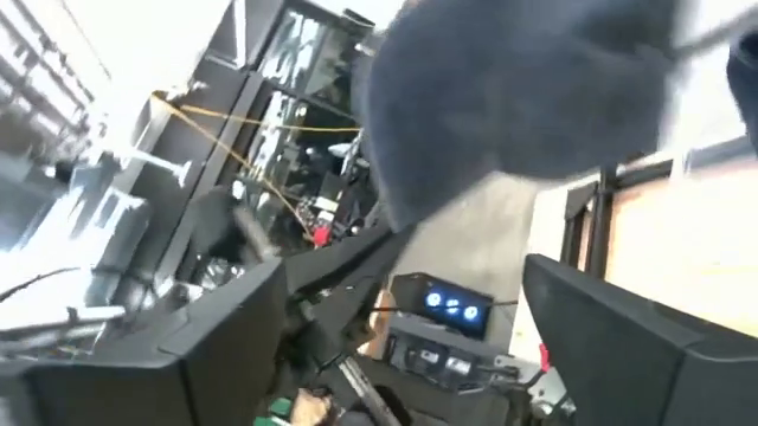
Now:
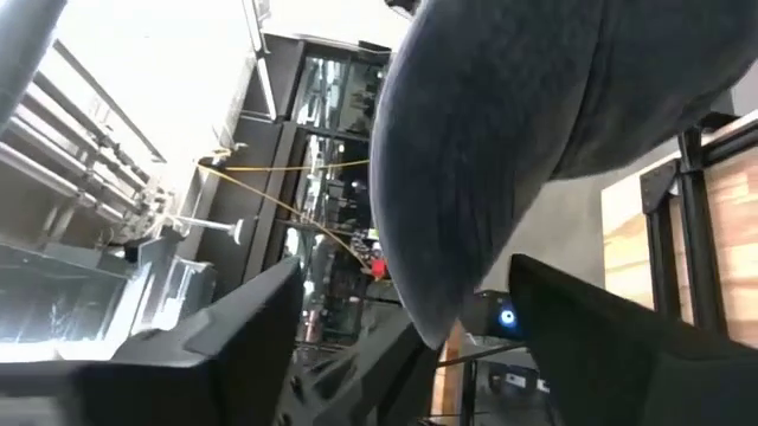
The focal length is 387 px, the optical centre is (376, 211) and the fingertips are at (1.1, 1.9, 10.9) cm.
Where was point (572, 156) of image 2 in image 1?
[524, 156]
